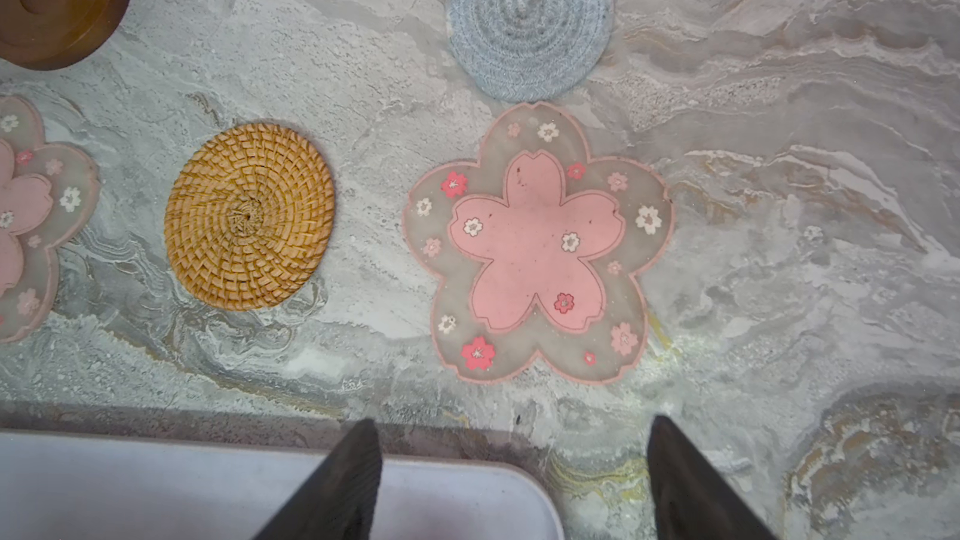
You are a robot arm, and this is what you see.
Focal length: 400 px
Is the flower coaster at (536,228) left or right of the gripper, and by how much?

1.5 centimetres right

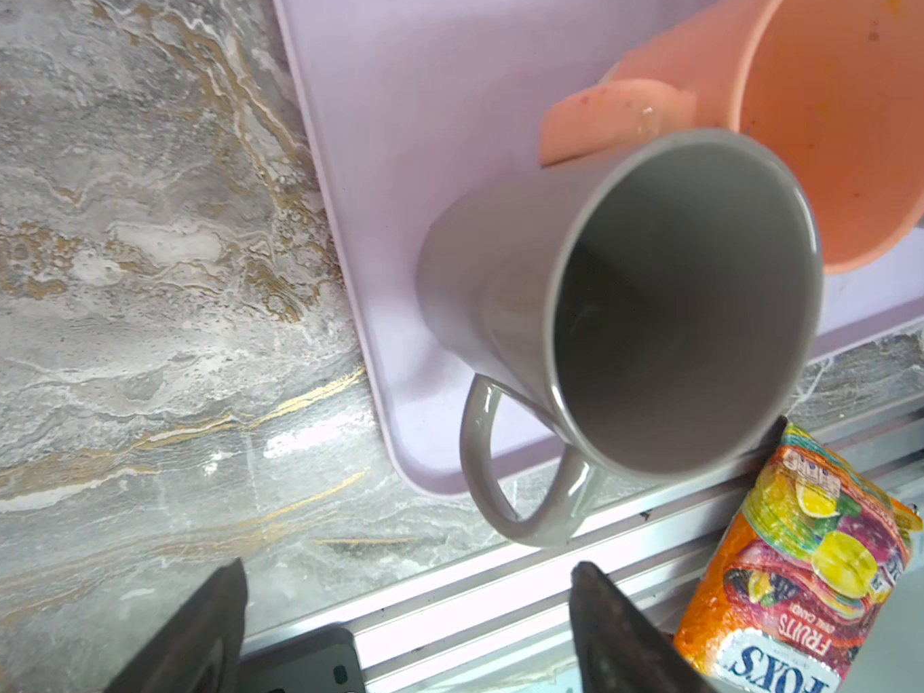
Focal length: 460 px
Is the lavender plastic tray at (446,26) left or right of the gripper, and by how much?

1.6 centimetres right

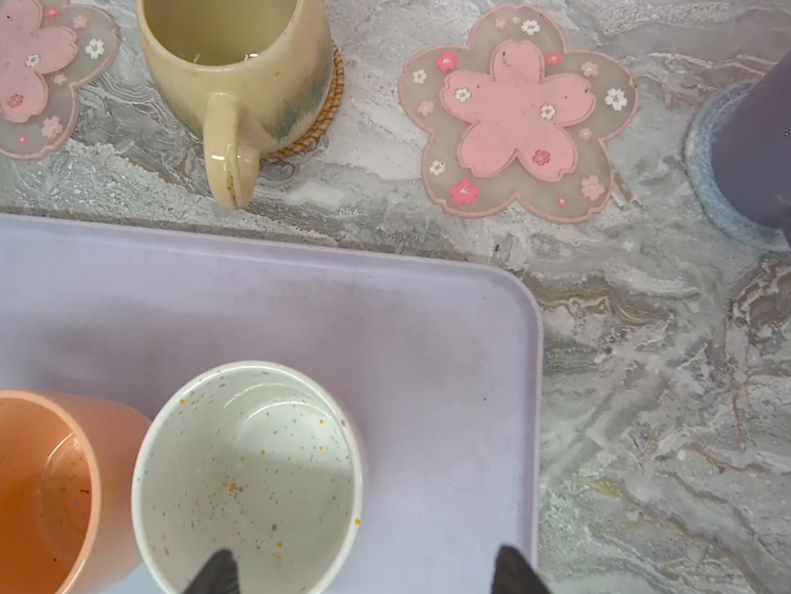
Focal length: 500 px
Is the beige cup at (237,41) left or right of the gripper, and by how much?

7.7 centimetres left

